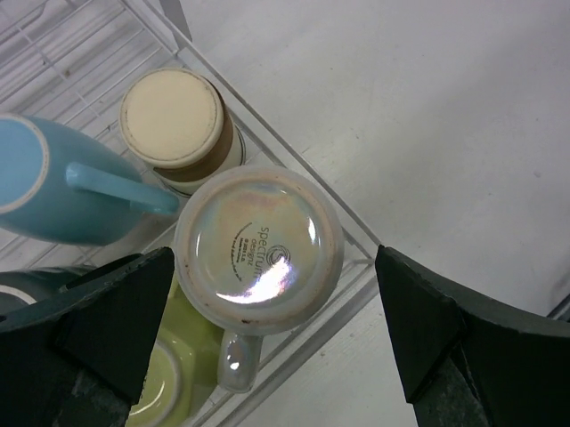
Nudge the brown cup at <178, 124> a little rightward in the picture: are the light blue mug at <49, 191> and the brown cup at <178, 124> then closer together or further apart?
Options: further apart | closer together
further apart
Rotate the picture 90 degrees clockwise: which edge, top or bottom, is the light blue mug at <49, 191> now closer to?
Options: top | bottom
top
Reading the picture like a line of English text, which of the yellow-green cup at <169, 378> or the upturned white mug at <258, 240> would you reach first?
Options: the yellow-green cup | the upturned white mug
the yellow-green cup
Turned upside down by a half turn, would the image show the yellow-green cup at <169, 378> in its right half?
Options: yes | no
yes
